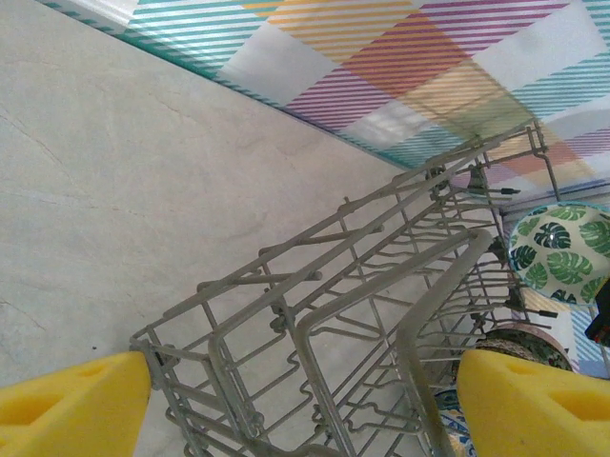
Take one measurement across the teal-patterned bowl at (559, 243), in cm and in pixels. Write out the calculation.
Physical size ≈ 11.2 cm
Edges: (559, 204), (559, 301)
Size in pixels = 301 − 204 = 97 px
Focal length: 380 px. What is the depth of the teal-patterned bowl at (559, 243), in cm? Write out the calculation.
Depth = focal length × physical size / size in pixels = 380 × 11.2 / 97 = 43.9 cm
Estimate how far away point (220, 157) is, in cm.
34.7
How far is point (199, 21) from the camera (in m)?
0.307
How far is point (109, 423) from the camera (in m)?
0.075
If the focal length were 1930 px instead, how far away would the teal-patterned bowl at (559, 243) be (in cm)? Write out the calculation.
Depth = focal length × physical size / size in pixels = 1930 × 11.2 / 97 = 222.8 cm
